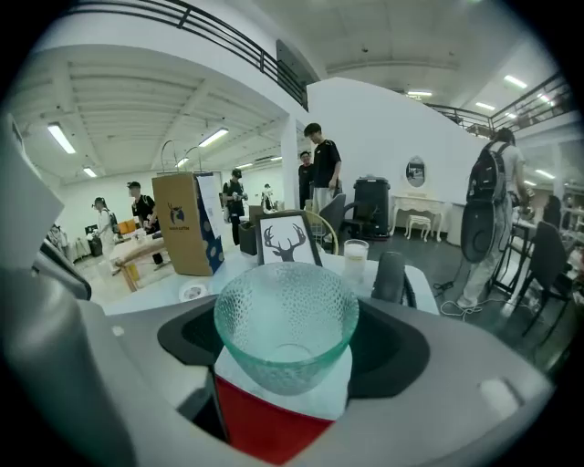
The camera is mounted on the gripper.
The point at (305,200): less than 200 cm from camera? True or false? false
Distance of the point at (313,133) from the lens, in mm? The depth is 1616 mm.
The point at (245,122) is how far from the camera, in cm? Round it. Roughly 264 cm.
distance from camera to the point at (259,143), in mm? Its depth is about 3723 mm.
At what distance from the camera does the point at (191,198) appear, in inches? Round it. Around 11 in.
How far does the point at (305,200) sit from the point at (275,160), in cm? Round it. They're about 254 cm apart.
